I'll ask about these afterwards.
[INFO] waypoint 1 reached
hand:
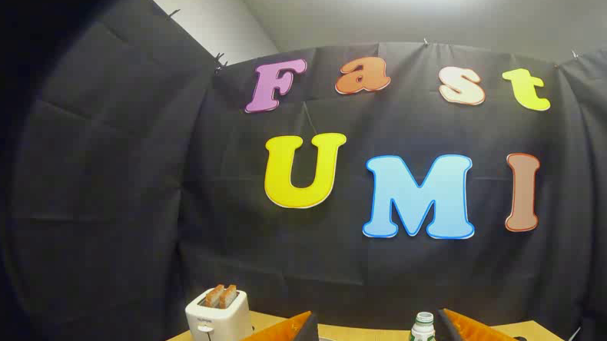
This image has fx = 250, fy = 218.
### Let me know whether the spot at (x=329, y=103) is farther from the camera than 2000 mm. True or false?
False

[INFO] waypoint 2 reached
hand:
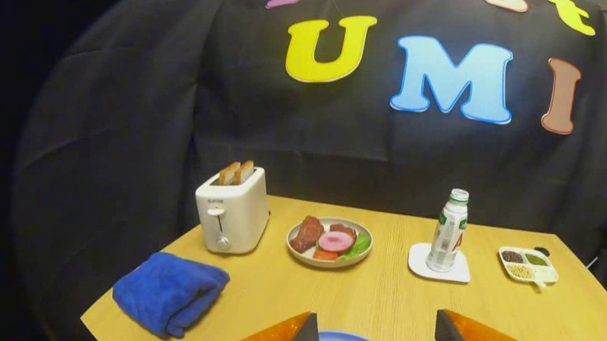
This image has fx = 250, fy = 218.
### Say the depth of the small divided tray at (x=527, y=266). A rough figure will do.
363 mm

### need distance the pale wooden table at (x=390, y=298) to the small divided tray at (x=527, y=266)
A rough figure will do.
359 mm

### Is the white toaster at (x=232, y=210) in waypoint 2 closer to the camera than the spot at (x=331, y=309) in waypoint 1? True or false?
True

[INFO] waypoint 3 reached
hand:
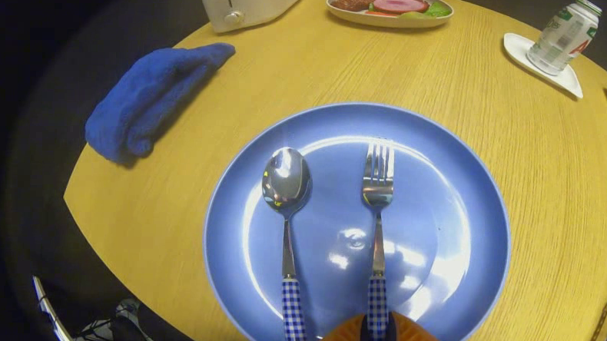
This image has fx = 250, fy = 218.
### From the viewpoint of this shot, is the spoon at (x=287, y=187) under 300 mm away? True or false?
True

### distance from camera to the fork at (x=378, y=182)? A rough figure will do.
170 mm

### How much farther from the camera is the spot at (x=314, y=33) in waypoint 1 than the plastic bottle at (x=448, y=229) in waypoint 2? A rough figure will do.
1415 mm

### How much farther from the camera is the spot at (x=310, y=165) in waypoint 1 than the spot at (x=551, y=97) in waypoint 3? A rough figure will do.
675 mm

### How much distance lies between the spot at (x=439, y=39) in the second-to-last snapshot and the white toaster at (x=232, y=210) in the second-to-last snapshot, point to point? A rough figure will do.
731 mm

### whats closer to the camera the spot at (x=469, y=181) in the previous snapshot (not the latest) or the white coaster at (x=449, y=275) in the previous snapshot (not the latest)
The white coaster at (x=449, y=275) in the previous snapshot (not the latest)

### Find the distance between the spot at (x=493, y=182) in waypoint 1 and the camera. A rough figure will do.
608 mm

